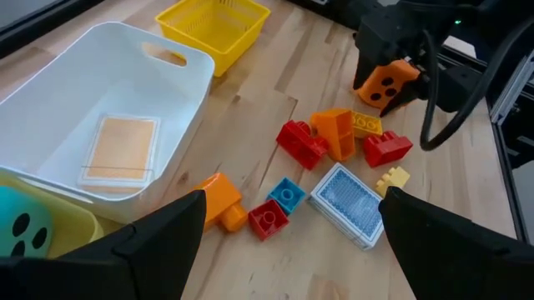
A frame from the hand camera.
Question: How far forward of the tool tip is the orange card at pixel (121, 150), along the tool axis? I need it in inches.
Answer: 6.7 inches.

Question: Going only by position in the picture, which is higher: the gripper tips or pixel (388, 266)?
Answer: The gripper tips.

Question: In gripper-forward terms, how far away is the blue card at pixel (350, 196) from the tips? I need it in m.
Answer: 0.194 metres.

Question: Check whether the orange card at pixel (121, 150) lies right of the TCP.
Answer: No.

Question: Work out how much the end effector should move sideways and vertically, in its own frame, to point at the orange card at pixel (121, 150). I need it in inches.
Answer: 6.6 inches to the left / 1.6 inches down.

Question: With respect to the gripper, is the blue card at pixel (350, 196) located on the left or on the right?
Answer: Right.

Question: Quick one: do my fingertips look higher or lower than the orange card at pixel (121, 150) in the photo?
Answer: Lower.

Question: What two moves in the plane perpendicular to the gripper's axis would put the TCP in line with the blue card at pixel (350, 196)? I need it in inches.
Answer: 3.5 inches to the right / 4.2 inches down.

